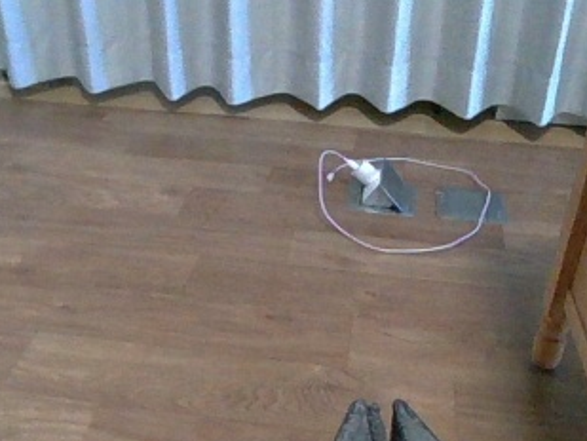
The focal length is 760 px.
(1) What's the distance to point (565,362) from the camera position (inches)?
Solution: Looks like 39.3 in.
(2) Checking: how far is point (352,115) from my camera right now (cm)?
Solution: Point (352,115) sits about 175.5 cm away.
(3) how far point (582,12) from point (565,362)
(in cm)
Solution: My estimate is 84.4 cm.
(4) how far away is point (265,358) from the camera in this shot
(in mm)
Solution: 980 mm, roughly.
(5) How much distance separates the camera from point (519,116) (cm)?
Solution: Depth: 174.7 cm.
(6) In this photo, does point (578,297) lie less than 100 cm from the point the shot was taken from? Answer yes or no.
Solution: yes
